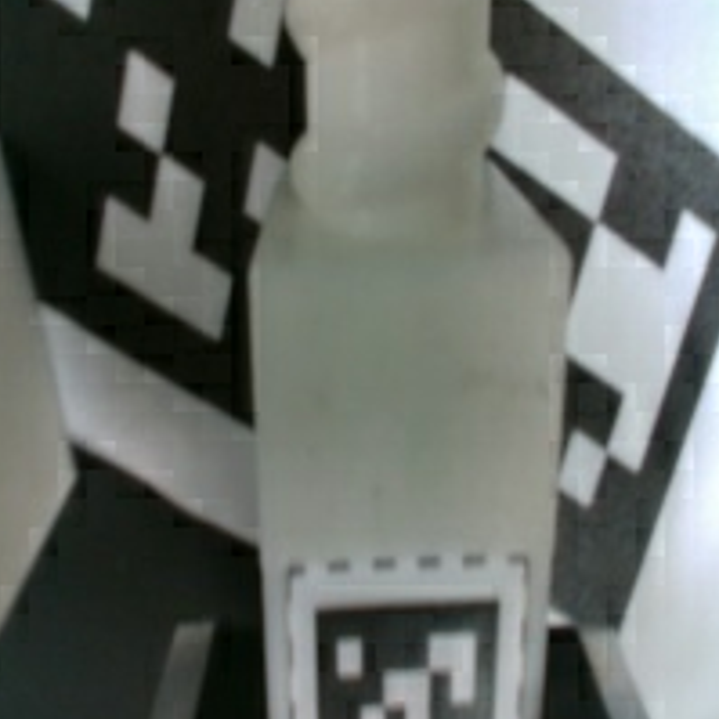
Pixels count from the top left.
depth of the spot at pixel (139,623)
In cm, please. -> 9.4 centimetres
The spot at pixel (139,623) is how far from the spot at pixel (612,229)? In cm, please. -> 8.3 centimetres
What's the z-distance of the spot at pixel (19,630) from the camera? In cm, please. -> 9.3 centimetres
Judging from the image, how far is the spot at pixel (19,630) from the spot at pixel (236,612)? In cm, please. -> 3.5 centimetres
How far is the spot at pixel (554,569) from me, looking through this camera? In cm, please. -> 9.7 centimetres
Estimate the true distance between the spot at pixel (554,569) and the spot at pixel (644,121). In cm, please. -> 4.3 centimetres
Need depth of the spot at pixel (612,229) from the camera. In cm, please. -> 8.7 centimetres
